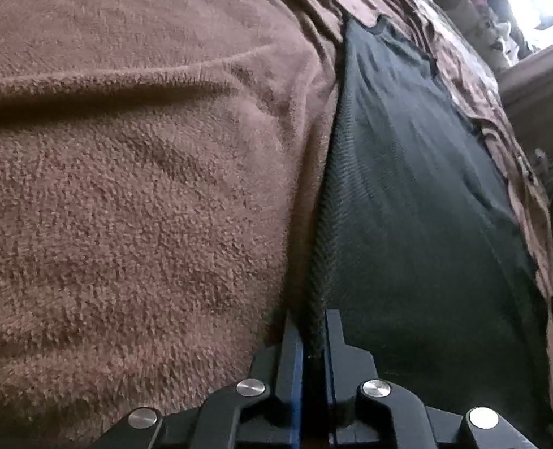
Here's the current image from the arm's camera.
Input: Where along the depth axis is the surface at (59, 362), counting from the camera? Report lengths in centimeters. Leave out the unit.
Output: 6.7
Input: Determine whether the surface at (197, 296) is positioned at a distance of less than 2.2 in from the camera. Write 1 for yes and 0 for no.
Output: 0
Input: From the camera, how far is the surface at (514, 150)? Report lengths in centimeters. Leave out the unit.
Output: 72.3
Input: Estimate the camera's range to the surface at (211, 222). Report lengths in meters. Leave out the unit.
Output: 0.116
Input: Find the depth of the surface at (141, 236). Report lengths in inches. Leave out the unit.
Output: 3.8
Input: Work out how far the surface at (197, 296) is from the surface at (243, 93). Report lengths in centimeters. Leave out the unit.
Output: 10.0
